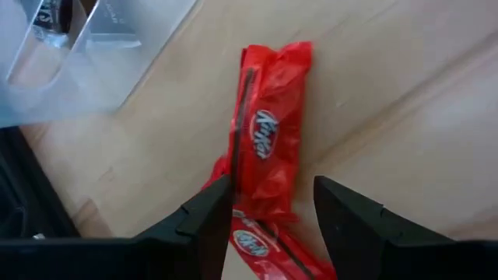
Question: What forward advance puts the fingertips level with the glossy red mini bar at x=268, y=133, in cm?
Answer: roughly 1.0 cm

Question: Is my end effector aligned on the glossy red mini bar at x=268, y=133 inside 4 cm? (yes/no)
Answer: yes

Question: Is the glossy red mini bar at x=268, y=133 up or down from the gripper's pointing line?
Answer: up

